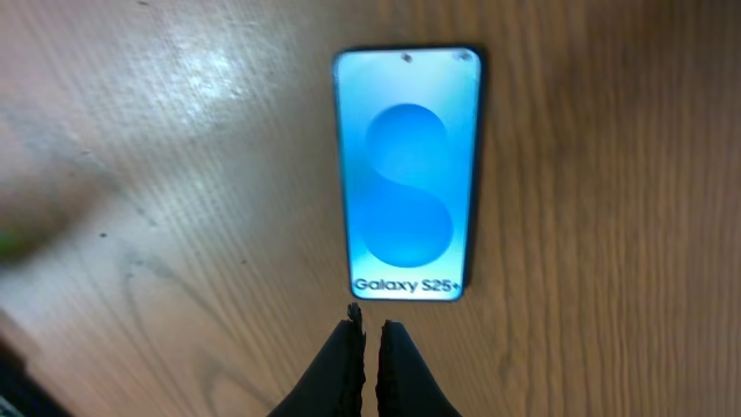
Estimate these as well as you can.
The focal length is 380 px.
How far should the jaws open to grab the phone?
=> Around 0.076 m.
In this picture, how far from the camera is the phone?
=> Around 0.193 m.
